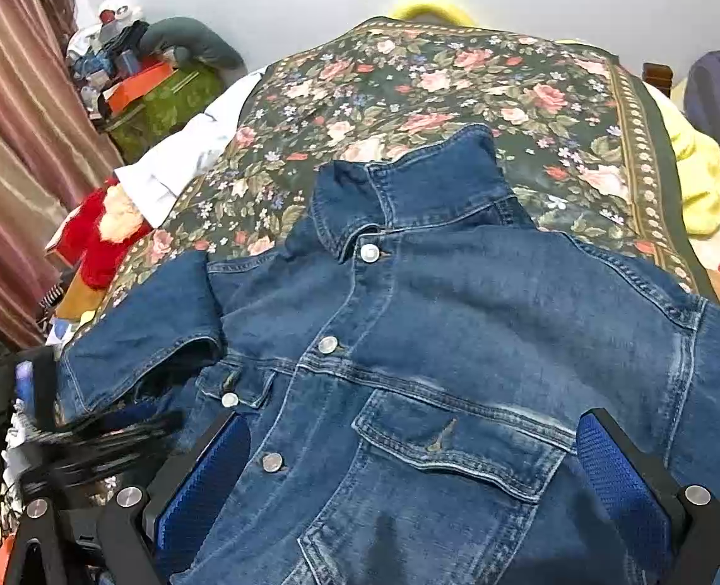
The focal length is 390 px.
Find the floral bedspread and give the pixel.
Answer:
(440, 94)

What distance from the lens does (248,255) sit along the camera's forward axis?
0.48 meters

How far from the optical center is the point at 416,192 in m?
0.33

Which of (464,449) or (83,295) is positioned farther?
(83,295)

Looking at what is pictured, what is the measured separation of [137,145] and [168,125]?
9.44 inches

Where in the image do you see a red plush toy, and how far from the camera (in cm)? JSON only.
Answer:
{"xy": [100, 233], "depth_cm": 61.6}

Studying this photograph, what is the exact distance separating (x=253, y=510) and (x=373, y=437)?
98 mm

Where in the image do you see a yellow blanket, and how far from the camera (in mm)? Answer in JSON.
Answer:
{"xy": [702, 170], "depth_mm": 287}

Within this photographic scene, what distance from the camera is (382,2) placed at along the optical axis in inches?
45.40

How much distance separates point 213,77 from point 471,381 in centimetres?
184.3

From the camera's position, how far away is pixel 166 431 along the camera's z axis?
0.985 ft

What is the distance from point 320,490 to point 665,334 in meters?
0.24

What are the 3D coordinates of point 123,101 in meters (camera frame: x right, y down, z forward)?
(-0.982, -0.757, 1.213)

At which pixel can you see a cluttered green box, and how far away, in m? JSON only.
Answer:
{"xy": [169, 100], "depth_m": 1.344}

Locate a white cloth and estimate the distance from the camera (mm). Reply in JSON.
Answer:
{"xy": [188, 157], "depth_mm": 687}

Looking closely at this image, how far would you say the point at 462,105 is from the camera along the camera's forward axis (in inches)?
16.51

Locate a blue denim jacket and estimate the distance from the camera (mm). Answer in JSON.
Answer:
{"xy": [472, 346], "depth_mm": 252}

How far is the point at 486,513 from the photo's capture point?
0.585ft

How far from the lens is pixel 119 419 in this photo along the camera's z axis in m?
0.32

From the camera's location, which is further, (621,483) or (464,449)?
(464,449)

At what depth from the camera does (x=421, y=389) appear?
245mm

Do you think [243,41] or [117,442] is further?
[243,41]

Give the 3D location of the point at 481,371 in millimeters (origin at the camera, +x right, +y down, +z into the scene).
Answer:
(77, 51, 237)
